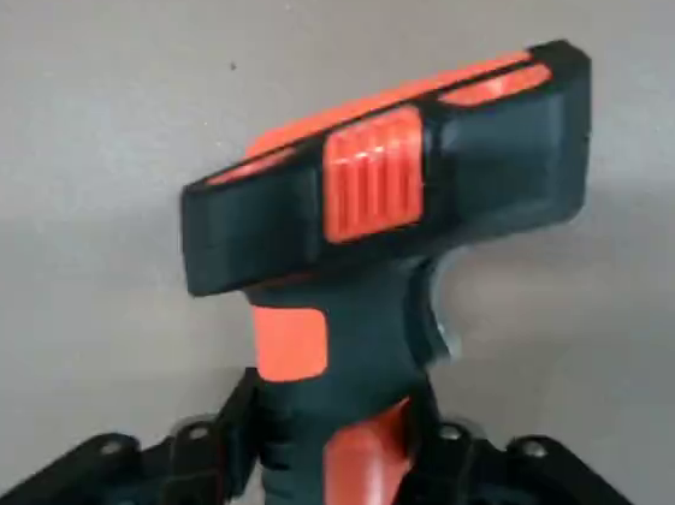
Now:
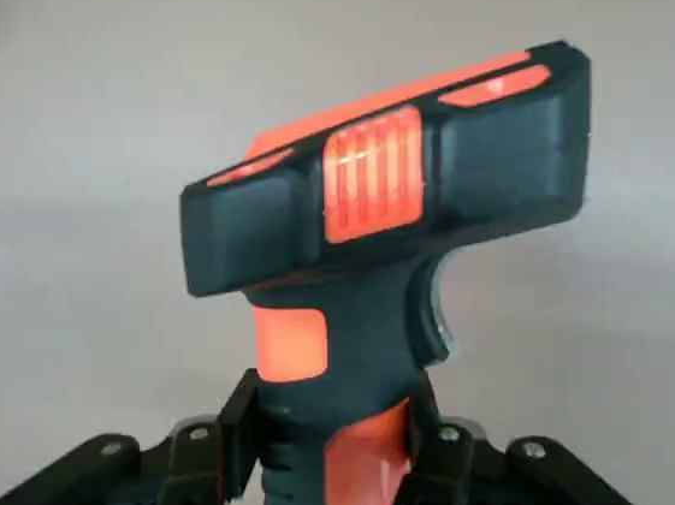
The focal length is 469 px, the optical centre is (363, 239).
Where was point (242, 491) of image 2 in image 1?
on the gripper
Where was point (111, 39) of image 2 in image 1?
out of view
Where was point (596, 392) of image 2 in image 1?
out of view
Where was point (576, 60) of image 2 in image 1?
on the gripper
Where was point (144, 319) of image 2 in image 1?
[143, 343]
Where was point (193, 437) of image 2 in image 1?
on the gripper
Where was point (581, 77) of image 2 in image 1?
on the gripper
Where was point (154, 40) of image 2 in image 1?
out of view
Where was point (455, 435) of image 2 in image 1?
on the gripper
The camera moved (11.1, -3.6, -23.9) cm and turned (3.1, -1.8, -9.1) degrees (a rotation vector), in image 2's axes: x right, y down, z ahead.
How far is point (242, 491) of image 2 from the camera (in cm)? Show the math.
In image 1: it moves with the camera, so can't triangulate
Estimated depth ≈ 11.6 cm
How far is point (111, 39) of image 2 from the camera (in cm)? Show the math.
In image 1: out of view, so can't triangulate
Estimated depth ≈ 39.4 cm
